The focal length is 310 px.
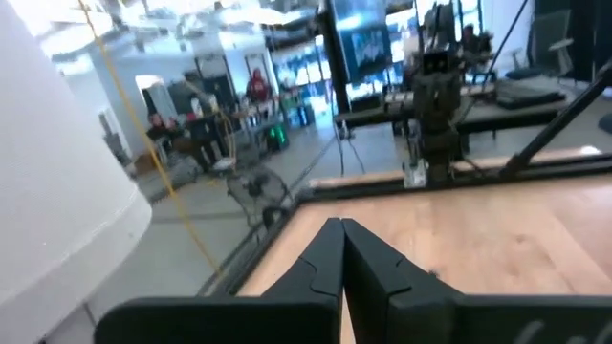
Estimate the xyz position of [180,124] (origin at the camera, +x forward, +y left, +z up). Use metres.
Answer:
(4.348, 1.807, 0.711)

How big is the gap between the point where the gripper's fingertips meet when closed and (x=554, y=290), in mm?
443

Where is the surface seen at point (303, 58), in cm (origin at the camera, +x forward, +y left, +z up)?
(505.6, 8.1, 190.4)

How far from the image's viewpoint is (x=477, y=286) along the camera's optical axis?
437 millimetres

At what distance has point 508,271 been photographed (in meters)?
0.447

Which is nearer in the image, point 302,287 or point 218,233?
point 302,287

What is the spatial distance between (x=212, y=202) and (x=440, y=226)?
3.337 meters

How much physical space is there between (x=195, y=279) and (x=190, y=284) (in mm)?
48

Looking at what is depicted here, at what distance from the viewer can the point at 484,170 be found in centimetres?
73.2

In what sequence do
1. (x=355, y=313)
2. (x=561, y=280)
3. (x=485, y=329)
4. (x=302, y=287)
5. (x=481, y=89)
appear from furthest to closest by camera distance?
(x=481, y=89)
(x=561, y=280)
(x=355, y=313)
(x=302, y=287)
(x=485, y=329)

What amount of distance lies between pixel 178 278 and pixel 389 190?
6.512 ft

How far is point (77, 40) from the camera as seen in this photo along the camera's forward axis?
438.5cm

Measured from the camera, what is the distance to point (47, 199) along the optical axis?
12.1 centimetres

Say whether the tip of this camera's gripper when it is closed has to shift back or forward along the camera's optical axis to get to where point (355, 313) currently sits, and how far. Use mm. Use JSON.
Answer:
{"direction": "back", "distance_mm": 26}

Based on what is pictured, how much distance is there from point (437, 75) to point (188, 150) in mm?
4470

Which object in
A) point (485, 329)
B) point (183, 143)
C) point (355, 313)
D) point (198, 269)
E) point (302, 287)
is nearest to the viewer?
point (485, 329)

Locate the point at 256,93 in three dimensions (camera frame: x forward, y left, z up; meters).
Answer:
(5.004, 0.837, 1.326)

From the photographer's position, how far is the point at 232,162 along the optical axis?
14.619 feet

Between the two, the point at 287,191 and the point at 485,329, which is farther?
the point at 287,191

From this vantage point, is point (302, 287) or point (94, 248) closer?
point (302, 287)

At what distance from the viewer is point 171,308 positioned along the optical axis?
1.38 inches

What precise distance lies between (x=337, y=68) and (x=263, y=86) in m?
4.082

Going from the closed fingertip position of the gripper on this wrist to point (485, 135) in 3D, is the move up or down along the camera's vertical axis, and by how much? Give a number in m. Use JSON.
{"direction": "up", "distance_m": 0.150}

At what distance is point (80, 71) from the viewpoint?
4.684 meters

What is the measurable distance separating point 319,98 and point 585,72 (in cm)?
336.1

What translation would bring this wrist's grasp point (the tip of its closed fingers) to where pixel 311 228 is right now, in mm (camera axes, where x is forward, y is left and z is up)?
(611, 4, -106)

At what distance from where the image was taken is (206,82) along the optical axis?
188.48 inches
